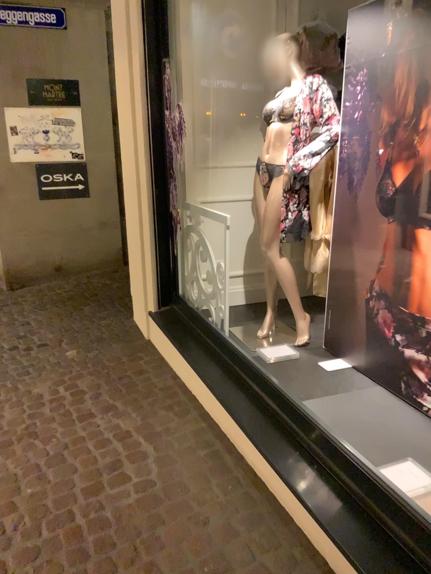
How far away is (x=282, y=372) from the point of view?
296 centimetres

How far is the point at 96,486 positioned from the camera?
2021 millimetres

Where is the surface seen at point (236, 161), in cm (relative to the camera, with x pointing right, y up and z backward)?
(15, 84, -335)

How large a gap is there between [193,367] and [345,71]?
1.76 meters

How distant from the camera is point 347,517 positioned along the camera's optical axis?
4.98ft

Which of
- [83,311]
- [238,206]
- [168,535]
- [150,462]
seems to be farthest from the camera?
[83,311]

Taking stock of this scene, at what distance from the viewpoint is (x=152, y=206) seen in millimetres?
3346

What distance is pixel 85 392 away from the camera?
290 centimetres

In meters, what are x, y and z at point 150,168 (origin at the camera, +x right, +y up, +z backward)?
(-0.44, 0.77, -3.28)

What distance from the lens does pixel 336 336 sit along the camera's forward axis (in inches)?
105

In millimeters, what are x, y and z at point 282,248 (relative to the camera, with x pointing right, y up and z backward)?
(489, 228, -3428)

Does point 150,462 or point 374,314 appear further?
point 374,314

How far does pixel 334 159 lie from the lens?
2.71 m

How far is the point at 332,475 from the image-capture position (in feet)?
5.56

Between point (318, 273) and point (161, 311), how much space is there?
1.15 metres

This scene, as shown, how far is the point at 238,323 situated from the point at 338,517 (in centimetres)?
244

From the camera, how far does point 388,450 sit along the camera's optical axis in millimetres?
2178

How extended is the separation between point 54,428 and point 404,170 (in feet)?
7.05

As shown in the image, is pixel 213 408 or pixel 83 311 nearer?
pixel 213 408

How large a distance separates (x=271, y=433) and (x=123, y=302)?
2.84 metres

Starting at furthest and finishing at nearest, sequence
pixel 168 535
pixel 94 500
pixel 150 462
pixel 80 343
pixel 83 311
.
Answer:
pixel 83 311 > pixel 80 343 > pixel 150 462 > pixel 94 500 > pixel 168 535

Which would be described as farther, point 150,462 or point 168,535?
point 150,462

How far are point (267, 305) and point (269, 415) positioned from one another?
1.33m
